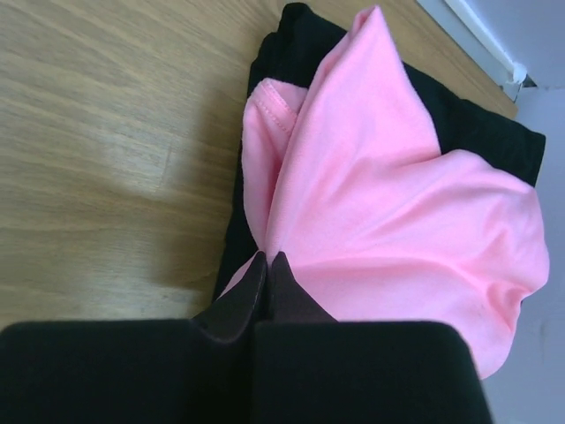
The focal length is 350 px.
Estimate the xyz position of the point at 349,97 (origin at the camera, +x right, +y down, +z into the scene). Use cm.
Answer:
(3.4, -6.2, 18.5)

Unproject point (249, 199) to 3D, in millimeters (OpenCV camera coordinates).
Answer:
(-17, -8, 173)

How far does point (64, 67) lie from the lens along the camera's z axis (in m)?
0.153

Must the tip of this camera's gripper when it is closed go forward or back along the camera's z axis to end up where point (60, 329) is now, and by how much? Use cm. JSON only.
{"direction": "back", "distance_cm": 11.5}

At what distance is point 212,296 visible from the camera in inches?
8.56

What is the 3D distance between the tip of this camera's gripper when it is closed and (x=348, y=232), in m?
0.067

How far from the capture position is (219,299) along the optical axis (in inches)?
3.73

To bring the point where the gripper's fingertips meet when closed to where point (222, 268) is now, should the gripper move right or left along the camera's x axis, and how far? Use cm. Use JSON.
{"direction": "left", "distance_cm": 3.2}

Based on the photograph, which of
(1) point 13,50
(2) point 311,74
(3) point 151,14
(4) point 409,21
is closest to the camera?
(1) point 13,50

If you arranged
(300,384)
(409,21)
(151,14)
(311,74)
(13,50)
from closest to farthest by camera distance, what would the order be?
1. (300,384)
2. (13,50)
3. (151,14)
4. (311,74)
5. (409,21)

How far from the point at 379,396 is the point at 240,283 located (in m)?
0.081

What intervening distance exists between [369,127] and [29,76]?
0.167m

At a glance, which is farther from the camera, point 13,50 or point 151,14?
point 151,14

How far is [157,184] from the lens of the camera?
18.6 centimetres

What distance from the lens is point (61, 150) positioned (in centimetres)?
15.9

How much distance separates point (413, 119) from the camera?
219 mm

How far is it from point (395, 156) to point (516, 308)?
175 mm

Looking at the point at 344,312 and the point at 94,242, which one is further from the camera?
the point at 344,312

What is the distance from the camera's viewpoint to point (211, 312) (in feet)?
0.282

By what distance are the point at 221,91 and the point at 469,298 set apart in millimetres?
229

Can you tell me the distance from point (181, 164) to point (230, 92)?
0.163 ft

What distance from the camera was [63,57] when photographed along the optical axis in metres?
0.152

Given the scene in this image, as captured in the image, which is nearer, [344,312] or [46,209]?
[46,209]

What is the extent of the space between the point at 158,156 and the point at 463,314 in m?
0.235

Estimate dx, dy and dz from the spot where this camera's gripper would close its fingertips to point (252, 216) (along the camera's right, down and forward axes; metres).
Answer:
(-0.010, -0.018, 0.022)

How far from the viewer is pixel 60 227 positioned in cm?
16.5

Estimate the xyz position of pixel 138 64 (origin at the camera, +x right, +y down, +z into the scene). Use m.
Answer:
(-0.071, -0.073, 0.169)
